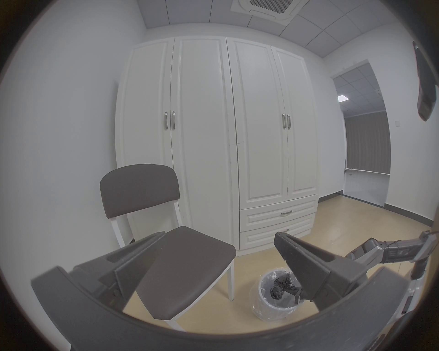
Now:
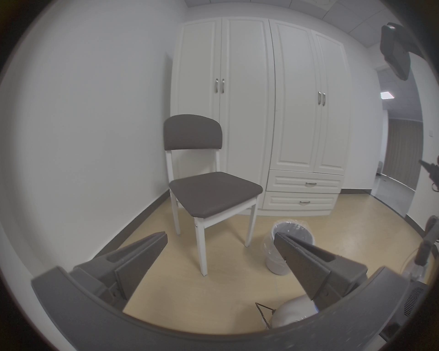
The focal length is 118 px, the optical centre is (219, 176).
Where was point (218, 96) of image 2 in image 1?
[169, 133]
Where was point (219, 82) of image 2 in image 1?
[169, 115]
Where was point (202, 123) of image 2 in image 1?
[151, 173]
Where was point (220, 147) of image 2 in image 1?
[178, 198]
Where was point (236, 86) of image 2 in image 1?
[189, 119]
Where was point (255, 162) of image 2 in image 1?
[222, 206]
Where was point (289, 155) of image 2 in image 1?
[259, 190]
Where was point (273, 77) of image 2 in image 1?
[232, 105]
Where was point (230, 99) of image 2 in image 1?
[184, 136]
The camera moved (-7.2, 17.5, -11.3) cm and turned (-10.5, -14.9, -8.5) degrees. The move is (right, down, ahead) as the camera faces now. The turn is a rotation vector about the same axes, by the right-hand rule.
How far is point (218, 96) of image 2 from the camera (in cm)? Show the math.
Match in image 1: (169, 133)
Lens distortion: too large to triangulate
Depth ≈ 75.8 cm
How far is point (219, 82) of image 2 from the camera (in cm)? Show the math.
Match in image 1: (169, 115)
Lens distortion: too large to triangulate
Depth ≈ 71.9 cm
